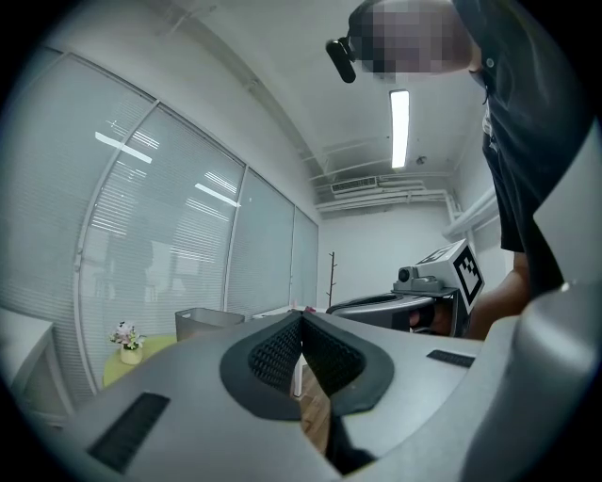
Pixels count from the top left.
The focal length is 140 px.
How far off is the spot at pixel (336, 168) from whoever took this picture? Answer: 2.847 meters
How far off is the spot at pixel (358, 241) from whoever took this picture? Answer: 2.988 meters
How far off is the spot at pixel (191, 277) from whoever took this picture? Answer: 0.916 meters
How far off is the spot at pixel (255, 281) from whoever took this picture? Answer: 1.490 meters
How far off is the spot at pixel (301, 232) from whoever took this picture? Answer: 2.516 meters
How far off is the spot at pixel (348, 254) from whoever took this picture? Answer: 2.971 meters
